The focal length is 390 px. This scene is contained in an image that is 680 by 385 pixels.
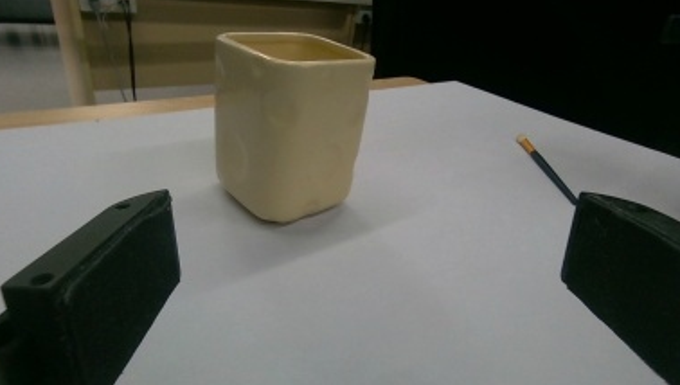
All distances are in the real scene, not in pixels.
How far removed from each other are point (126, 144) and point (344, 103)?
21.8 cm

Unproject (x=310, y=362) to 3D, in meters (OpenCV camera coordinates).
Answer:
(-0.014, 0.080, 0.182)

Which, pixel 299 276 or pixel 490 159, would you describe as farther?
pixel 490 159

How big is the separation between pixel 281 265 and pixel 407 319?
0.081 metres

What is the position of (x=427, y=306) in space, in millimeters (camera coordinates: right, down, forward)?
(50, 66, 225)

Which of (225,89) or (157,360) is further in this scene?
(225,89)

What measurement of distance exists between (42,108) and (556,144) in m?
2.422

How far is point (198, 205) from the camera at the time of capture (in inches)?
10.95

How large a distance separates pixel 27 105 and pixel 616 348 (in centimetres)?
262.4

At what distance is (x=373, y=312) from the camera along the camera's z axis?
0.707ft

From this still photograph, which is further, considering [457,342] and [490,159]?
[490,159]

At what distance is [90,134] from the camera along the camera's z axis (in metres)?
0.352

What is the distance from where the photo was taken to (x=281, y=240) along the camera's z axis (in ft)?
0.848

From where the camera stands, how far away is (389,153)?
409mm

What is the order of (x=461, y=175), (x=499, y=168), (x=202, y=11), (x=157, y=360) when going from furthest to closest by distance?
(x=202, y=11) → (x=499, y=168) → (x=461, y=175) → (x=157, y=360)

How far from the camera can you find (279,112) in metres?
0.224

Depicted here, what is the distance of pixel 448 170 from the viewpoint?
394mm

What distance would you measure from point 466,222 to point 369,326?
0.472 feet

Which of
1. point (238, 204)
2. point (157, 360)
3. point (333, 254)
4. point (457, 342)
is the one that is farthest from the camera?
point (238, 204)

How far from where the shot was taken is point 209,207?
0.279m

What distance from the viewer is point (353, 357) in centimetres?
18.8

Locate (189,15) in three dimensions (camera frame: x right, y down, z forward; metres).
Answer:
(-0.579, -0.683, 1.493)

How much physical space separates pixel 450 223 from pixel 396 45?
136.1 centimetres
